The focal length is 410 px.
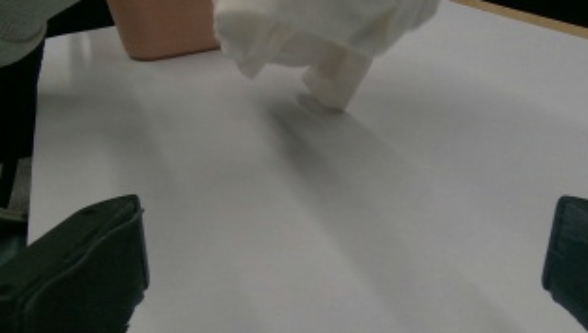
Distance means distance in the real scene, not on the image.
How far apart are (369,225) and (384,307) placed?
0.152 feet

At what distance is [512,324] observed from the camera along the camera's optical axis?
145 millimetres

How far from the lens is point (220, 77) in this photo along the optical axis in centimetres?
36.4

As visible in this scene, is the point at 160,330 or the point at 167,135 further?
the point at 167,135

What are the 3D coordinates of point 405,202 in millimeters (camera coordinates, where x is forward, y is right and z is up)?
(204, 57, -19)

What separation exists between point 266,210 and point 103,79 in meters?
0.255

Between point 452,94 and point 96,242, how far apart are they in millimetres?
291

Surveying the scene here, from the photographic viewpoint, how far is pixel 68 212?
21.9 cm

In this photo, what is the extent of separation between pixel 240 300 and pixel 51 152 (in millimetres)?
189

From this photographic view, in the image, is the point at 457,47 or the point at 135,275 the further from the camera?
the point at 457,47

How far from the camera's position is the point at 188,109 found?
312 mm

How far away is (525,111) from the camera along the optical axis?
0.907 ft

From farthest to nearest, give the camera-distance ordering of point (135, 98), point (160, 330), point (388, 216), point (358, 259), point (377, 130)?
point (135, 98)
point (377, 130)
point (388, 216)
point (358, 259)
point (160, 330)

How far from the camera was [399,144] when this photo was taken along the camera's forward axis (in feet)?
0.817

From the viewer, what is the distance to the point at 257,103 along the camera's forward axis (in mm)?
313

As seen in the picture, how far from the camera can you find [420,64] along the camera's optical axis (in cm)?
36.3

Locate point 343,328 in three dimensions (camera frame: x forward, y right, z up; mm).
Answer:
(148, 19, -60)
